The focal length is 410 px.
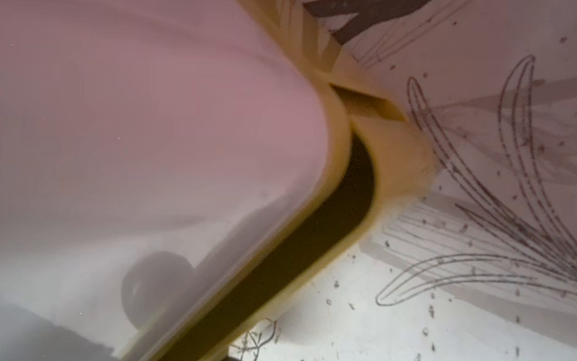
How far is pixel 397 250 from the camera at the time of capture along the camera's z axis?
14.5cm

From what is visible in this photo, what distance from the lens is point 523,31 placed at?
0.412 feet

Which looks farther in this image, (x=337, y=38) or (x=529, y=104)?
(x=337, y=38)

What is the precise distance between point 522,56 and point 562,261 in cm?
5.4

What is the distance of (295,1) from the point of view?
154 millimetres

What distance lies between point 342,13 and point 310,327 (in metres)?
0.108

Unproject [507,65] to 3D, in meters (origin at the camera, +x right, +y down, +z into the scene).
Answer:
(0.061, -0.031, 0.128)

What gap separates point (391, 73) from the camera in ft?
0.465

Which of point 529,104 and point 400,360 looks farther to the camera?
point 400,360

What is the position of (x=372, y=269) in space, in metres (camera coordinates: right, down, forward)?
(0.027, 0.028, 0.149)

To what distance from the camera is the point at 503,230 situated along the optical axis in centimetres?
13.2

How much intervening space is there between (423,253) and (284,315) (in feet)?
0.188

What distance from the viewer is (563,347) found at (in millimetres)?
128

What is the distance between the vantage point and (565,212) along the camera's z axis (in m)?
0.125

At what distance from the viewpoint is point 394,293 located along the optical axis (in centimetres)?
14.6

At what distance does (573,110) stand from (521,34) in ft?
0.077

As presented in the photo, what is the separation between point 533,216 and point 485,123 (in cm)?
2.7

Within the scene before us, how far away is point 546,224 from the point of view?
0.127m

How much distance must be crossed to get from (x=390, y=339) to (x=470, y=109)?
0.246 ft

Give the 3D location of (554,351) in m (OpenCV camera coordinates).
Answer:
(0.072, 0.044, 0.129)
